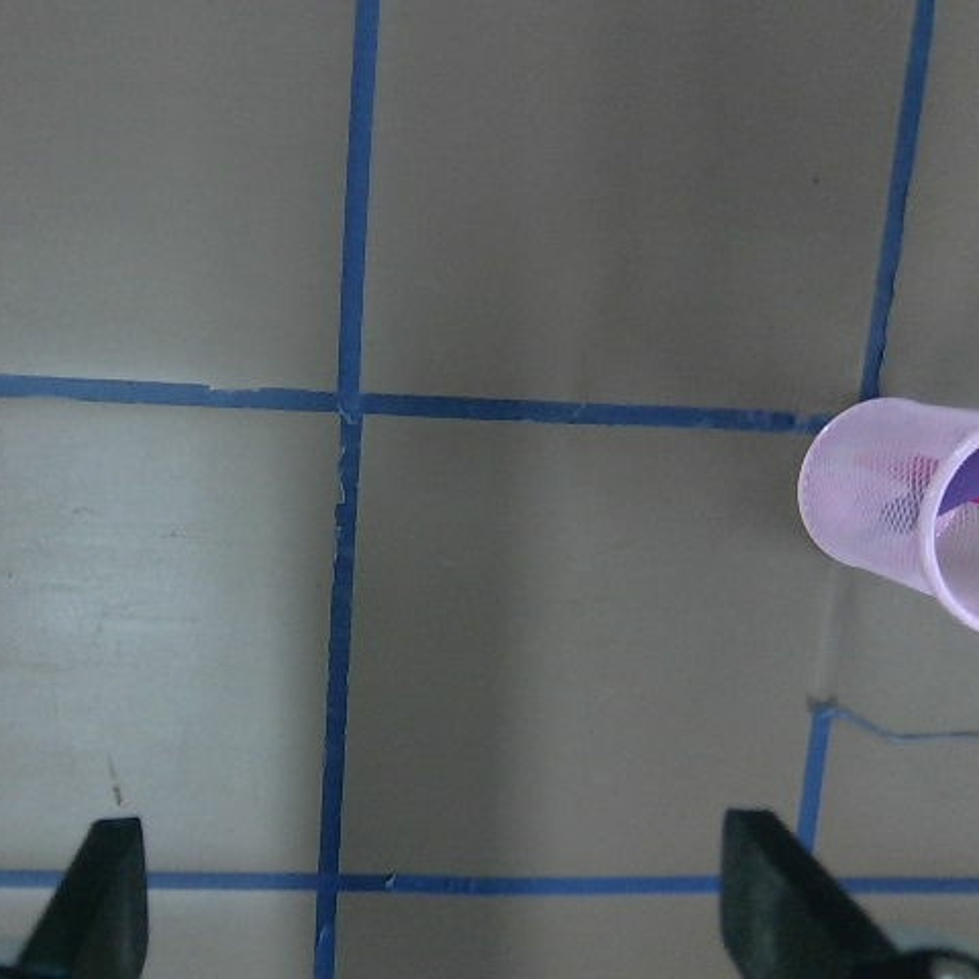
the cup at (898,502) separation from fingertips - 31.2 cm.
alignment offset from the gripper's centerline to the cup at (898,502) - Right by 21.0 cm, then up by 2.9 cm.
